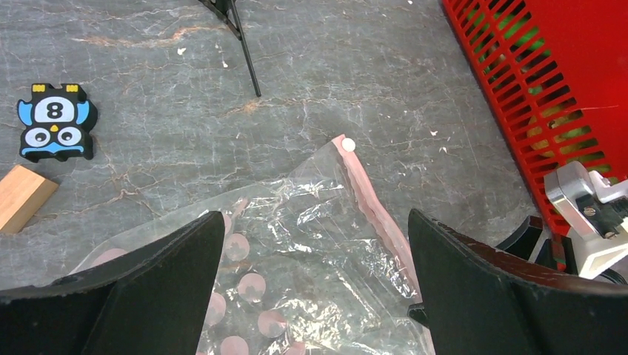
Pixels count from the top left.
Which is more close to camera, the spot at pixel x=286, y=221 or the spot at pixel x=301, y=58? Reply in plain English.
That's the spot at pixel x=286, y=221.

Which of the spot at pixel x=458, y=164 and the spot at pixel x=8, y=100 is the camera farther from? Reply in plain English.
My answer is the spot at pixel x=458, y=164.

Estimate the extra distance from the camera to the spot at pixel x=174, y=98 compared with the spot at pixel x=92, y=296. Use mm. Reply in plain English.
267 millimeters.

How far is the spot at pixel x=242, y=337 from where the picture was taken? Use mm. Reply in plain English.
It's 293 millimeters away.

I need the actual distance from the spot at pixel x=458, y=164 to the spot at pixel x=92, y=296, not the on-screen one. Use mm. Reply in plain English.
The distance is about 414 millimeters.

